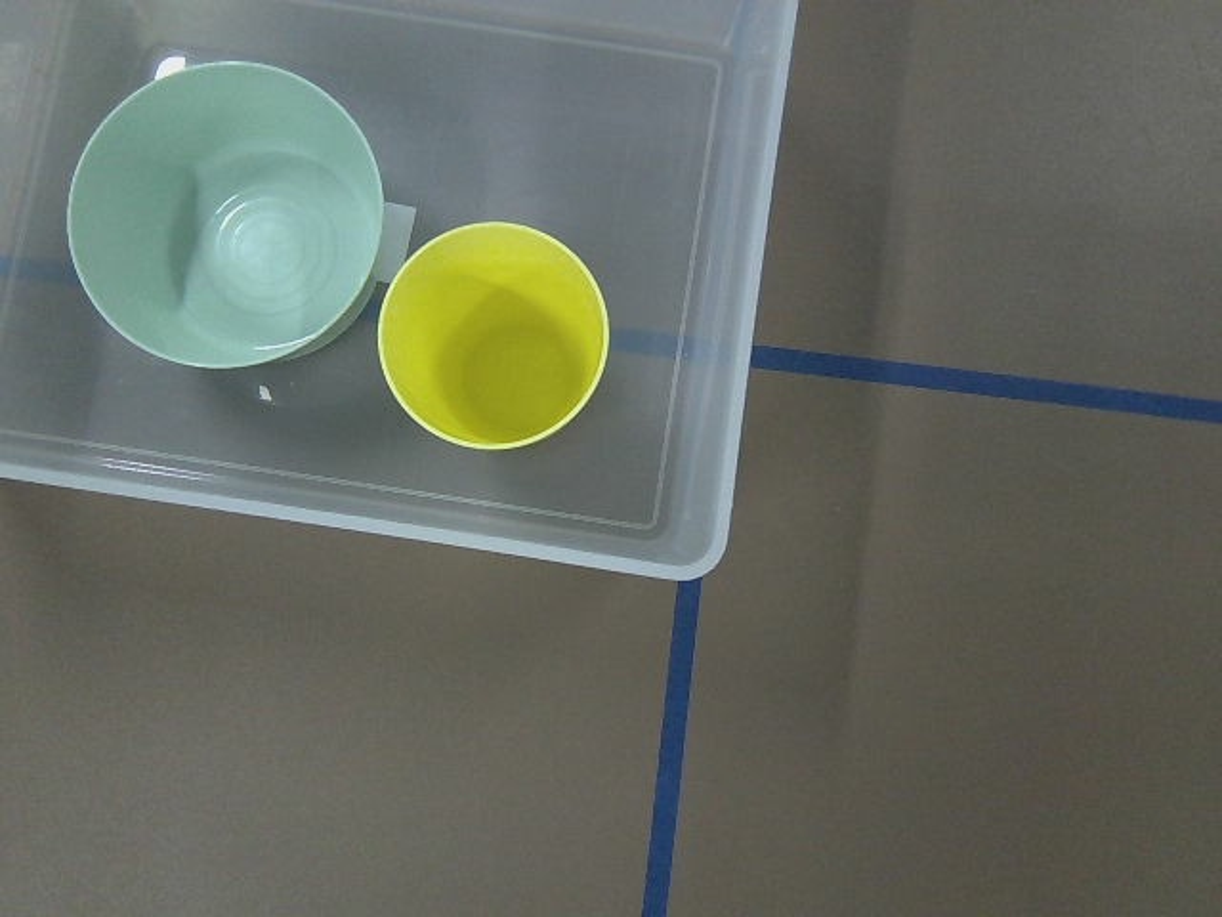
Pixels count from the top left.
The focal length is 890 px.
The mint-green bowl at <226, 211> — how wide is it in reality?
0.118 meters.
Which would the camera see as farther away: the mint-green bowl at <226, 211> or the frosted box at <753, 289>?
The mint-green bowl.
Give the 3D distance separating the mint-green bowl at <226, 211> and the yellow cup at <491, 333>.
0.127 meters.
